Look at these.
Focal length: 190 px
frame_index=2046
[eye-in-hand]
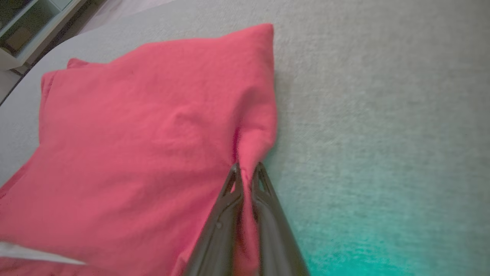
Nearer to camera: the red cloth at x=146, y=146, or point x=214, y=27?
the red cloth at x=146, y=146
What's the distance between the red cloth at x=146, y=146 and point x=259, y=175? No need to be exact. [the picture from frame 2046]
6 cm
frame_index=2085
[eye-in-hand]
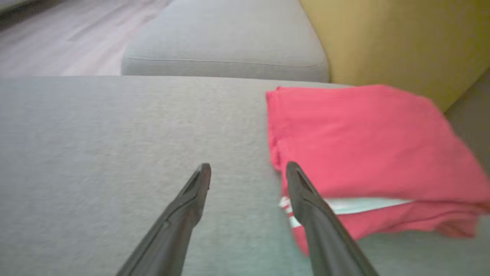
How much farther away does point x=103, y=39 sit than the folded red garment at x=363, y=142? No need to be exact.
111 cm
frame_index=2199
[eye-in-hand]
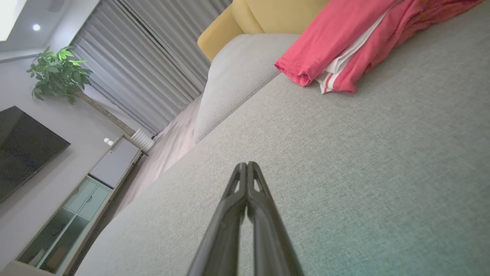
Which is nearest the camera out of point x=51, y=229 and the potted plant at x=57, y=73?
point x=51, y=229
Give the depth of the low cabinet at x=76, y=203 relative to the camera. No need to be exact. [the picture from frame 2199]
181 cm
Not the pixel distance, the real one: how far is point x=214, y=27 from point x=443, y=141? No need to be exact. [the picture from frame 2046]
19 cm
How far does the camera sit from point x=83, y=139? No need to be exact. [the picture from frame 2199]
264 cm
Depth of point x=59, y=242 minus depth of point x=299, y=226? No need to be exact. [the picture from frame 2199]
148 cm
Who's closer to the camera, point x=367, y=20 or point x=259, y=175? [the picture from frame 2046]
point x=259, y=175
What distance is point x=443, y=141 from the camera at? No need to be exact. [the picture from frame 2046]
8 cm
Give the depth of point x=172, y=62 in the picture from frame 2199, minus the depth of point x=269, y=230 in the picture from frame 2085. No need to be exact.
315 cm
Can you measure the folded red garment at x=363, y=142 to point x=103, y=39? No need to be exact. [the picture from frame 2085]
174 cm
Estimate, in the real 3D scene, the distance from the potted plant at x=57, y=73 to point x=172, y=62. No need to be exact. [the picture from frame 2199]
161 cm
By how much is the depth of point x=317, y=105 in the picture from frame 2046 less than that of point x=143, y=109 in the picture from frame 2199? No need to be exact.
359 cm
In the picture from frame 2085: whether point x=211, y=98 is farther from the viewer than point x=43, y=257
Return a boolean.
true
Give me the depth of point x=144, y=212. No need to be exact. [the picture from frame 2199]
38 cm
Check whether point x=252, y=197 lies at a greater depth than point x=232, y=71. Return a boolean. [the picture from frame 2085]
false
